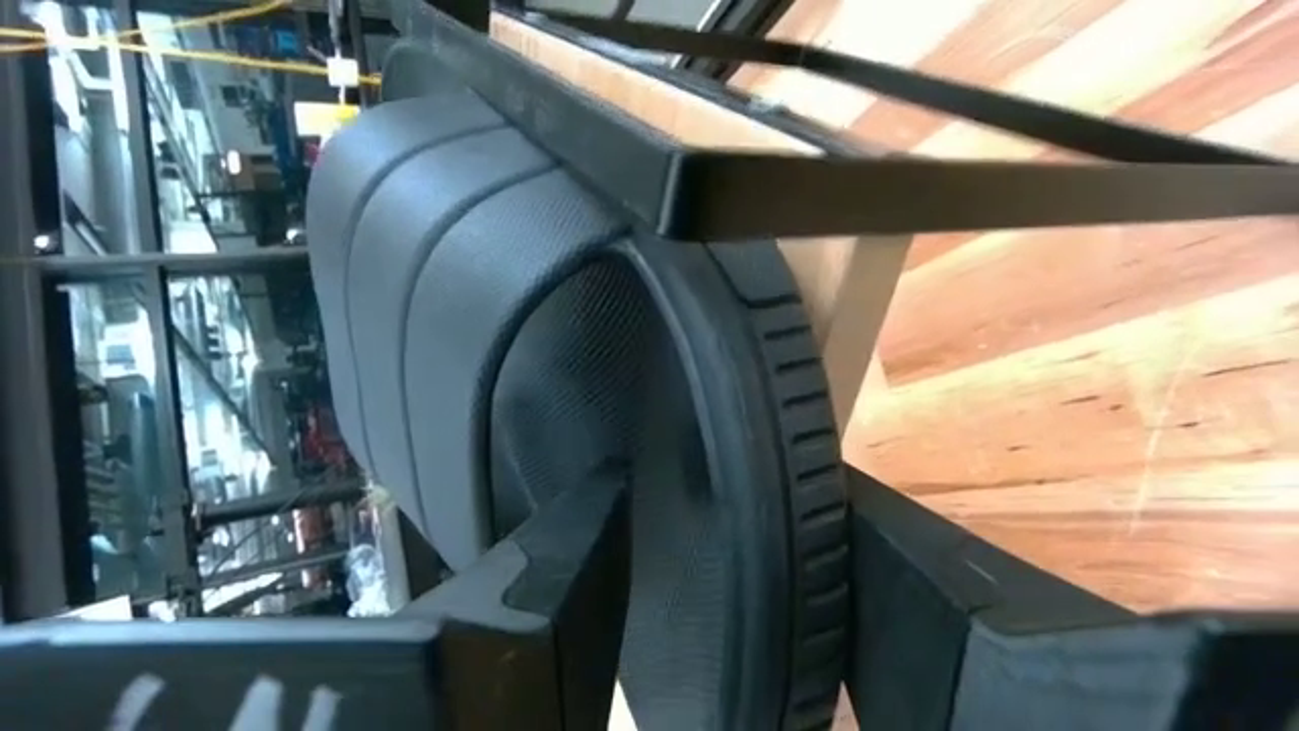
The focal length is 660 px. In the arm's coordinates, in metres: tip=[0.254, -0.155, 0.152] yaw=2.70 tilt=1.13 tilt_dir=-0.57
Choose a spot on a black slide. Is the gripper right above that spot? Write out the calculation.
Black slide: pixel (561, 346)
Going straight down, the gripper lands at: (1253, 373)
Error right in the image ≈ -0.009 m
Error up in the image ≈ 0.023 m
Image right, in the arm's axes = (cos(yaw), sin(yaw)) = (cos(2.70), sin(2.70)) = (-0.904, 0.427)
Image up, in the arm's axes = (-sin(yaw), cos(yaw)) = (-0.427, -0.904)
Move = error right × image right + error up × image up = -0.009 × (-0.904, 0.427) + 0.023 × (-0.427, -0.904) = (-0.002, -0.025) m
Goal = tip + move = (0.254, -0.155) + (-0.002, -0.025) = (0.252, -0.180) m
Distance to move = √((-0.002)² + (-0.025)²) = 0.025 m
Lined up (within 0.02 m)? 0.025 ≥ 0.02, so no
